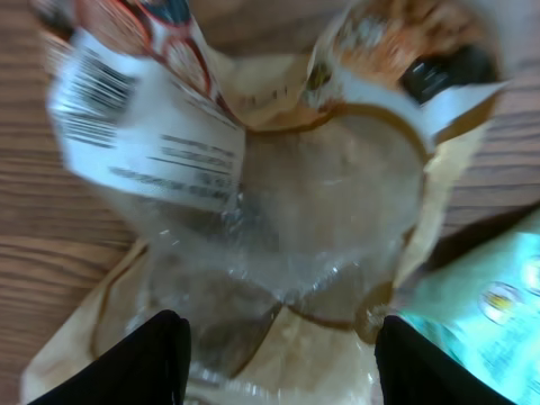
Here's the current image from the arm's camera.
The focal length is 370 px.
With respect to the gripper tips, the lateral displacement of the teal packet is 0.08 m right.
